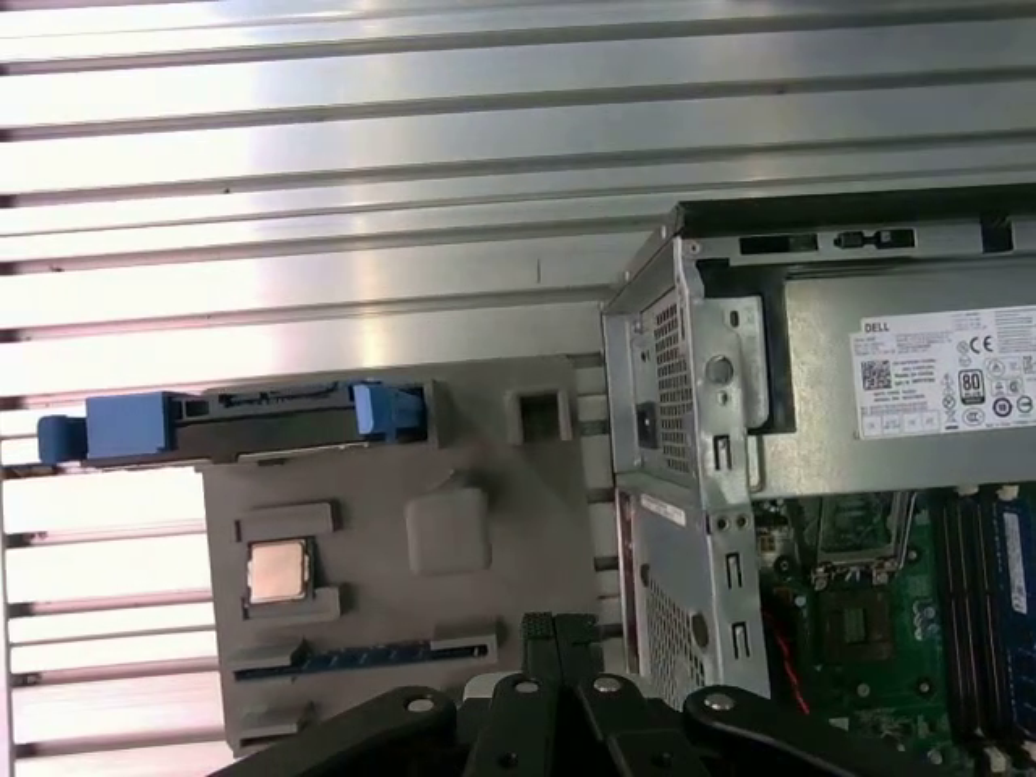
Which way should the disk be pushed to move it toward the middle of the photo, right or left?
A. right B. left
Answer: A
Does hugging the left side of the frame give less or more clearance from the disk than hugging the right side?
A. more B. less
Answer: B
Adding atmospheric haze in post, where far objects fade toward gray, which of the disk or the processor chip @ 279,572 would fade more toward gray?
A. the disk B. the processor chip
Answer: B
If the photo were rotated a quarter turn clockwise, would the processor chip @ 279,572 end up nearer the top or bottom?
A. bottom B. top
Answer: B
